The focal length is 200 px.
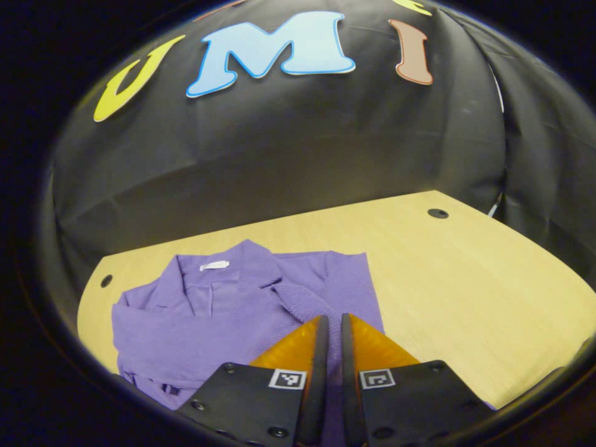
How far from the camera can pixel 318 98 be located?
32.8cm

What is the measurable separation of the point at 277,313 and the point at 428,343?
165 mm

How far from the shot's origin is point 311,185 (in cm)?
45.6

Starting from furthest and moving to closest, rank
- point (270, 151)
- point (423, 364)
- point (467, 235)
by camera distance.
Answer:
point (270, 151) → point (467, 235) → point (423, 364)

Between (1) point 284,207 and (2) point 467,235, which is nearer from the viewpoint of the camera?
(2) point 467,235

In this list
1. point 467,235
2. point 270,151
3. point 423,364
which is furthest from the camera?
point 270,151

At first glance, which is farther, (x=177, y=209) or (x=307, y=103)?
(x=177, y=209)

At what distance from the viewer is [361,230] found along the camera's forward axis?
0.360 m

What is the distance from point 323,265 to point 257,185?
273 mm

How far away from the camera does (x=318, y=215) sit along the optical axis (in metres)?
0.458

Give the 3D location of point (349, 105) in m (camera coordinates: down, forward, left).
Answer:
(-0.280, 0.333, -0.094)

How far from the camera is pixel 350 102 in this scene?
1.079 feet

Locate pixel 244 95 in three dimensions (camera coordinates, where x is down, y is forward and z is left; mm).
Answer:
(-304, 330, 129)

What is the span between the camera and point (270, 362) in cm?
7.3

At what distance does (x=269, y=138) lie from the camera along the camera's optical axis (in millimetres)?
395

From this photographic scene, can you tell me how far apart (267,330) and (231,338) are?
0.045m

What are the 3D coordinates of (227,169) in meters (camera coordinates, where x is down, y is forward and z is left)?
(-0.138, 0.418, 0.164)

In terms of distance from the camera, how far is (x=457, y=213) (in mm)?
345

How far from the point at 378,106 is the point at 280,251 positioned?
397mm

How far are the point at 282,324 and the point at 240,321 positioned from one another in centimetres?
5.5

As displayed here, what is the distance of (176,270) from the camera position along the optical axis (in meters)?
0.305

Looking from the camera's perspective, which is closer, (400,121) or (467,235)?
(467,235)

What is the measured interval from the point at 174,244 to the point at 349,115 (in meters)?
0.556
